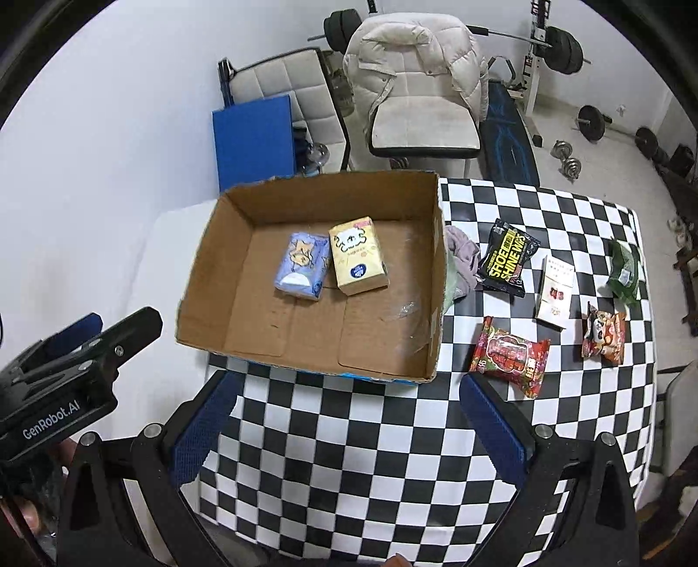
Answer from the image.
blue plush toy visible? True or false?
False
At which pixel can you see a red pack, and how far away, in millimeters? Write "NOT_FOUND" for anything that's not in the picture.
(x=511, y=356), 286 millimetres
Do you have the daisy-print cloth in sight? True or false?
False
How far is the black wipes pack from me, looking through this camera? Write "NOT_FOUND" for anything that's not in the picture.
The camera is 332 millimetres from the black wipes pack.
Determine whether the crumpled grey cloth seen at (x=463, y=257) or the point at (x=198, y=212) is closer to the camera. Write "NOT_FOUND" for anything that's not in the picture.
The crumpled grey cloth seen at (x=463, y=257) is nearer.
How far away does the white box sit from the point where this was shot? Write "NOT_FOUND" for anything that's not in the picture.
Approximately 309 millimetres.
